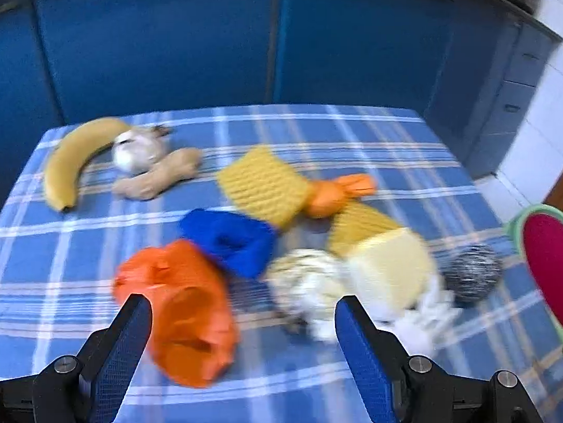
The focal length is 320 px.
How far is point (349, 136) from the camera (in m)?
0.371
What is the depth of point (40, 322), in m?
0.201
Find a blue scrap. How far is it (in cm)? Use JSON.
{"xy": [232, 239], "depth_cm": 19.6}
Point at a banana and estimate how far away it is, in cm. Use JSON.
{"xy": [71, 167], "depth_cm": 29.2}
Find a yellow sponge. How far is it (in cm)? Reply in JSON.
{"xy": [393, 266], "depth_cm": 17.9}
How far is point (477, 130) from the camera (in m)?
0.893
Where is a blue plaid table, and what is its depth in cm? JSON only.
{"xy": [253, 421], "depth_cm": 16.7}
